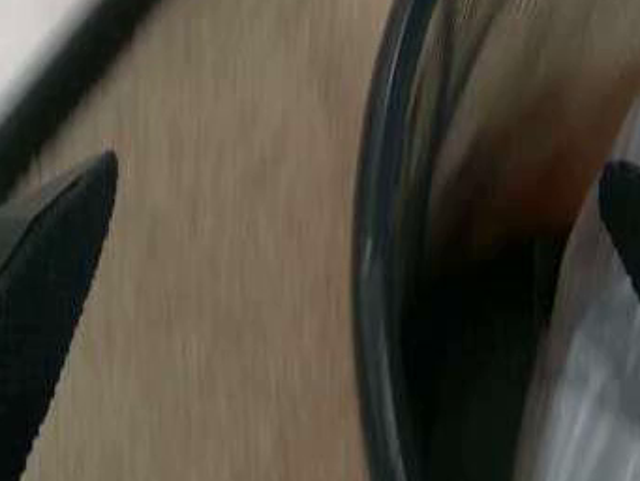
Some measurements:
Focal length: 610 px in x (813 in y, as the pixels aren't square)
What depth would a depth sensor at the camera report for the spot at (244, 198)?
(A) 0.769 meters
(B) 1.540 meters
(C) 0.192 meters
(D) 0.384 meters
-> D
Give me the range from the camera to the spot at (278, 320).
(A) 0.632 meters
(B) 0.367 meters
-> B
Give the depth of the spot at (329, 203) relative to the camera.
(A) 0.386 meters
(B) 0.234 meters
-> A
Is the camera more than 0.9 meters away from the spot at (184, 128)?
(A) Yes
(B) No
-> B
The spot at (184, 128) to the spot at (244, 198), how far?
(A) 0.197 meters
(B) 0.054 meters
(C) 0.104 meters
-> B
